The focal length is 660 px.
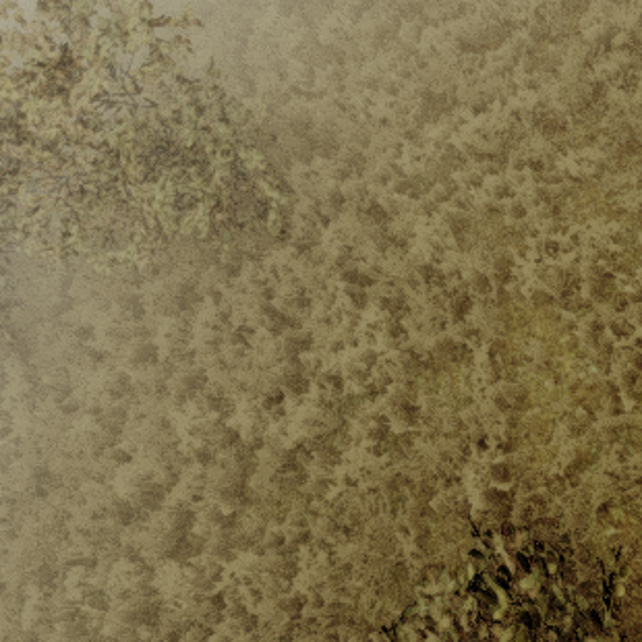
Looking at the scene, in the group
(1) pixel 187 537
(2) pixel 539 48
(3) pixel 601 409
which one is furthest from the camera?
(1) pixel 187 537

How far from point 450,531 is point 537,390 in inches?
55.9

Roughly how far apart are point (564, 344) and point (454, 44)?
387cm

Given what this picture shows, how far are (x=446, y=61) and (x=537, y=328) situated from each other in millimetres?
3456

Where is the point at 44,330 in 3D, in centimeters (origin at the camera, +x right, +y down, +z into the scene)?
(-397, 6, 1040)

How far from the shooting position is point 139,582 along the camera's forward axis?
7807 millimetres

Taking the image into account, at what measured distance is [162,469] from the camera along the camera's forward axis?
8.06 m

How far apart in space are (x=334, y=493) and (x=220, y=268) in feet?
12.8

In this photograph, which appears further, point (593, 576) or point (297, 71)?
point (297, 71)

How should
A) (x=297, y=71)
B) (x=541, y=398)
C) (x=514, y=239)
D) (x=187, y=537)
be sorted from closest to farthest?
1. (x=541, y=398)
2. (x=514, y=239)
3. (x=187, y=537)
4. (x=297, y=71)

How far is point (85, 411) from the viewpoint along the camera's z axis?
373 inches

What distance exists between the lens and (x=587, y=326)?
5440mm

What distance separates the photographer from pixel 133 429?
332 inches

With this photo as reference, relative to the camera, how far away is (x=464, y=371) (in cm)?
588

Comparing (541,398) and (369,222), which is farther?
(369,222)

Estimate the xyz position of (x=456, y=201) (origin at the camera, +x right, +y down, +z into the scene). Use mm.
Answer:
(1444, -1265, 6739)

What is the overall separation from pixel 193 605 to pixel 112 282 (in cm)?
446

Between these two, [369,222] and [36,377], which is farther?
[36,377]

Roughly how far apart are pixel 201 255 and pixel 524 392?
4775 millimetres

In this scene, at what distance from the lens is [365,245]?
6.94 m

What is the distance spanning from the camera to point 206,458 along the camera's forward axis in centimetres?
785

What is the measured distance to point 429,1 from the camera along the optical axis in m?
7.45

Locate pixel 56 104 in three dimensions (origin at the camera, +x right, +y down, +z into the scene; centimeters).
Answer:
(-227, -192, 594)
